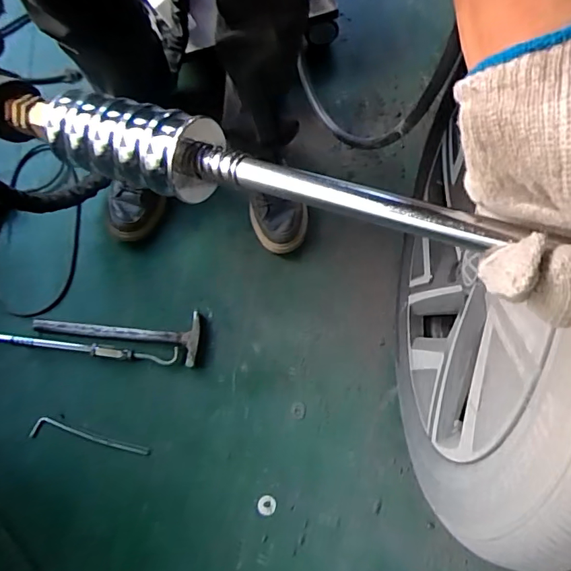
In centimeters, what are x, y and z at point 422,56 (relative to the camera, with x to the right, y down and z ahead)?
(30.2, -50.6, 107.9)

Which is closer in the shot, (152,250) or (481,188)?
(481,188)

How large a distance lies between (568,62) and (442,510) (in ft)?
1.746

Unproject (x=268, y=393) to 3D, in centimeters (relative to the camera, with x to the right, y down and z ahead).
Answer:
(-3.0, 18.9, 85.6)

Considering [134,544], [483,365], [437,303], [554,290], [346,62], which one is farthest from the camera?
[346,62]

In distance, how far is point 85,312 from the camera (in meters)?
0.882

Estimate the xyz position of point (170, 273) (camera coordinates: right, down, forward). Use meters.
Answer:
(-0.211, -0.022, 0.898)

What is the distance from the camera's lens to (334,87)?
1.037 metres

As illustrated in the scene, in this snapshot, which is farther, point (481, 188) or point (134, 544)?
point (134, 544)

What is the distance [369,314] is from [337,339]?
75 millimetres

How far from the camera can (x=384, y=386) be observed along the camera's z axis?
2.848 ft

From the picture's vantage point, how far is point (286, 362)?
34.37 inches

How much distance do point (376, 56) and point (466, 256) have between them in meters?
0.660

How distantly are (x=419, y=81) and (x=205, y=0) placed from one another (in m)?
0.477

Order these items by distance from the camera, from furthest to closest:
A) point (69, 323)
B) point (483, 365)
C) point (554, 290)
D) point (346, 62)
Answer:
1. point (346, 62)
2. point (69, 323)
3. point (483, 365)
4. point (554, 290)

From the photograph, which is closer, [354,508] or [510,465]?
[510,465]

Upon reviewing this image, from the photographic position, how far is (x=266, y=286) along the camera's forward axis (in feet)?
3.011

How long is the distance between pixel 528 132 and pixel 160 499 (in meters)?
0.803

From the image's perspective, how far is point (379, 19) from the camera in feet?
3.592

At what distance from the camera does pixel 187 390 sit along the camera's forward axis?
857 mm

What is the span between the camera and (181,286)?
896 millimetres

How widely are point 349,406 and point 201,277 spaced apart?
0.356m

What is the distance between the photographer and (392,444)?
842 millimetres
